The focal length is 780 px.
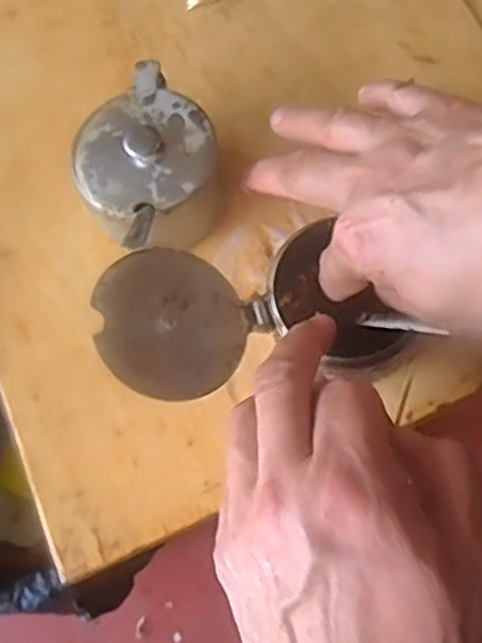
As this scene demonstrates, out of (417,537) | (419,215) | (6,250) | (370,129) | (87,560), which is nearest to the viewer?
(417,537)

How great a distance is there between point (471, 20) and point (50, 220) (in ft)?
0.90

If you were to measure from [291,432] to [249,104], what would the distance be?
0.791 ft

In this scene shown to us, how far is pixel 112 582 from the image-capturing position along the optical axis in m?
0.62

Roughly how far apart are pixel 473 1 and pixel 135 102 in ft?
0.73

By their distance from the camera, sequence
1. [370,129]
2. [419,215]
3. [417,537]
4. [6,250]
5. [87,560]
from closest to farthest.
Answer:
[417,537] → [419,215] → [370,129] → [87,560] → [6,250]

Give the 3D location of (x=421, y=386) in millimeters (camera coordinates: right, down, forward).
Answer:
(90, 32, 392)

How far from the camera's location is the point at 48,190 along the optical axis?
1.438 ft

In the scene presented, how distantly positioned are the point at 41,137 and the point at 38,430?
16.9 cm

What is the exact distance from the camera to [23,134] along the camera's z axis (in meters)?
0.45

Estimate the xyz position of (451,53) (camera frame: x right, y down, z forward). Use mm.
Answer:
(123, -157, 449)

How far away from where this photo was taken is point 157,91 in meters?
0.39

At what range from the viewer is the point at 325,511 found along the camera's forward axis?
250 mm

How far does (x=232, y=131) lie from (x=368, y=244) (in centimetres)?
17.2

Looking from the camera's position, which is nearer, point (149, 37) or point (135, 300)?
point (135, 300)

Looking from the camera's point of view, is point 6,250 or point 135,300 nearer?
point 135,300

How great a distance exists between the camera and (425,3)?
45.7 cm

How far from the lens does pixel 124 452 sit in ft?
1.29

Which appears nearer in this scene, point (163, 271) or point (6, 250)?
point (163, 271)

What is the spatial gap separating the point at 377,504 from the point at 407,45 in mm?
305

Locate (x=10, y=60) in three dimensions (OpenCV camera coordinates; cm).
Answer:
(-13.9, -15.8, 46.8)

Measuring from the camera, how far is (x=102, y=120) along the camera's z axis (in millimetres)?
387

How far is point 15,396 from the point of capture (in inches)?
16.06
